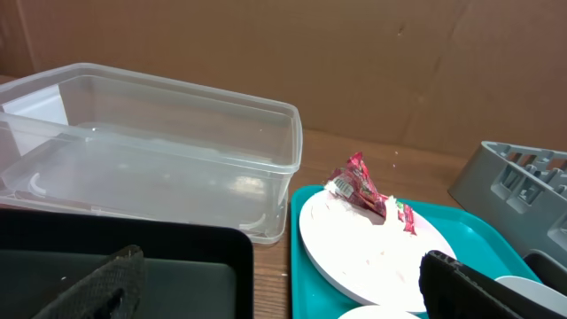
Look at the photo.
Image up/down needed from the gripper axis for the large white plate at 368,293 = down
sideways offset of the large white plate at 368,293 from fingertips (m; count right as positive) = +0.084
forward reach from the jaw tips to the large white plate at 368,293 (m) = 0.126
